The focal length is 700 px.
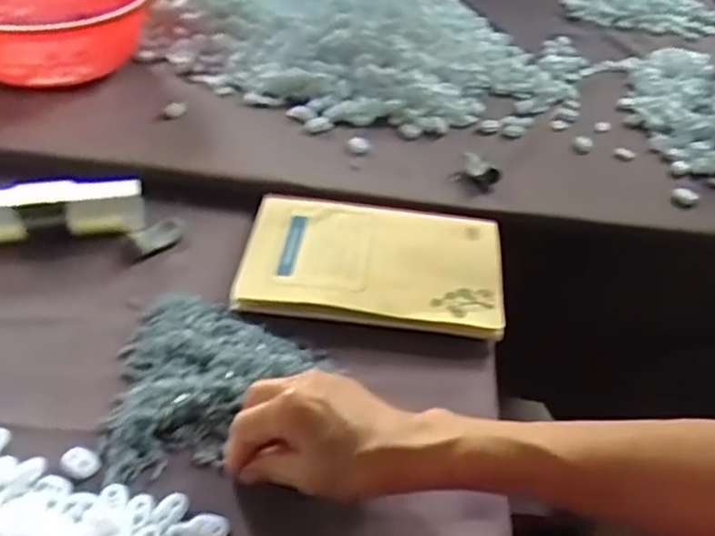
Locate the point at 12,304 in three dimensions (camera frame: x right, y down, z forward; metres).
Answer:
(-0.266, 0.028, 0.548)

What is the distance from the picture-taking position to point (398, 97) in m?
0.764

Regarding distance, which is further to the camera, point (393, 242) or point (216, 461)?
point (393, 242)

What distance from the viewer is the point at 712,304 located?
66.4cm

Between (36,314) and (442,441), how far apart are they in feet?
1.116

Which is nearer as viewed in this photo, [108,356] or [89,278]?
[108,356]

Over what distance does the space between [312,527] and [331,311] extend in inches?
6.77

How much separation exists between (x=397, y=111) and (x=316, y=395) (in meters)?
0.436

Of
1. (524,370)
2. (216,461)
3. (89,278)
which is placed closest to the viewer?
(216,461)

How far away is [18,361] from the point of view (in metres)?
0.518

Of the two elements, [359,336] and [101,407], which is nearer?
[101,407]

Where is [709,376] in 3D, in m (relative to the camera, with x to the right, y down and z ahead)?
(0.368, 0.114, 0.723)

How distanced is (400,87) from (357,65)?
5.7cm

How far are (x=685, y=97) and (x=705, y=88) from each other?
0.044 meters

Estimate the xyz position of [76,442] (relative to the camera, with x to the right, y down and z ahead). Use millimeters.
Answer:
(-179, 111, 452)

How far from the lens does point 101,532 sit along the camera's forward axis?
391 millimetres

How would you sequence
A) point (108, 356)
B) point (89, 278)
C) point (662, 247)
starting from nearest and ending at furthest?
point (108, 356) < point (89, 278) < point (662, 247)

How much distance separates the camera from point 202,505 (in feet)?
1.383

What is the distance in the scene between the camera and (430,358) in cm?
52.8

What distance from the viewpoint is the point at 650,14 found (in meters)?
1.096

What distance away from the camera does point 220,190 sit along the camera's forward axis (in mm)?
658

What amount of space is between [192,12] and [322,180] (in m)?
0.309

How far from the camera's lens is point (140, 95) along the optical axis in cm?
77.4
